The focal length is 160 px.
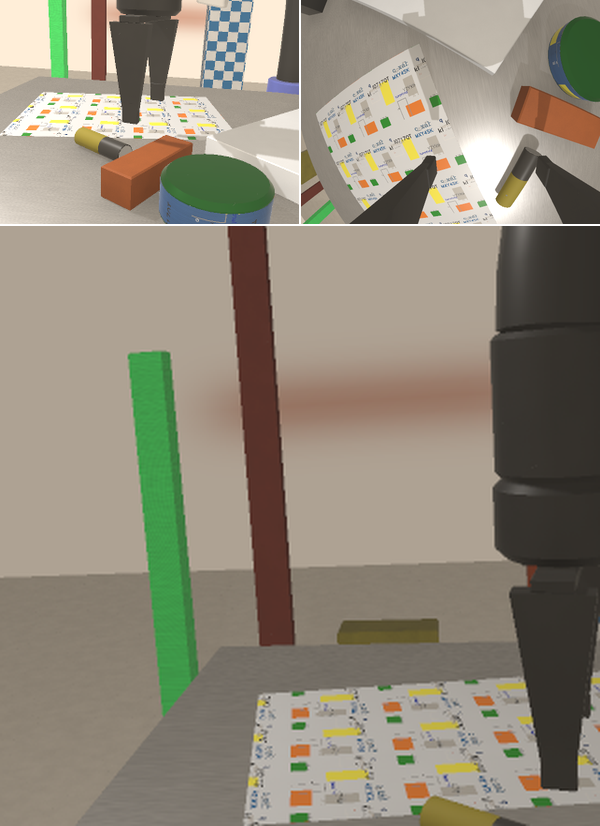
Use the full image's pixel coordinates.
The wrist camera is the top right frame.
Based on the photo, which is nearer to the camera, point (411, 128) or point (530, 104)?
point (530, 104)

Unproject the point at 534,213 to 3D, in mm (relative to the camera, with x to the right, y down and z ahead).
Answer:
(107, 139, 164)

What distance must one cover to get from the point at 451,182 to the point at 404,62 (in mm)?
142

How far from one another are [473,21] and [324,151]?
288 mm

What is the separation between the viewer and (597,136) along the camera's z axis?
0.11m

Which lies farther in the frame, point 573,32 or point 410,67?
point 410,67

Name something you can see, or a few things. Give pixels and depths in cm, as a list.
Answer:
- block (556, 117): 11.4 cm
- battery (518, 177): 13.9 cm
- can (585, 59): 9.6 cm

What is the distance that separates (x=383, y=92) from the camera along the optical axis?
0.17m

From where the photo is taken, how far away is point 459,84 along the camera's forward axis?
0.15 meters

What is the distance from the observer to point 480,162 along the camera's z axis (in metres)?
0.16

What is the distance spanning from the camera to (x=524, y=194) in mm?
161

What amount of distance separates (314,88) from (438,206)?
0.851ft

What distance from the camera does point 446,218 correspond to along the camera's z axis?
7.32 inches

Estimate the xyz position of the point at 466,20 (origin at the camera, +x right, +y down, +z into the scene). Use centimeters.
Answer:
(1.1, -7.6, 11.7)

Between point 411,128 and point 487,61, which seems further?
point 411,128

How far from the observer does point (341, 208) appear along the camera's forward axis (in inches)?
9.20

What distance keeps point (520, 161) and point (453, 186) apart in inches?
3.25

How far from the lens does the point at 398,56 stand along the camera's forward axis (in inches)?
6.30
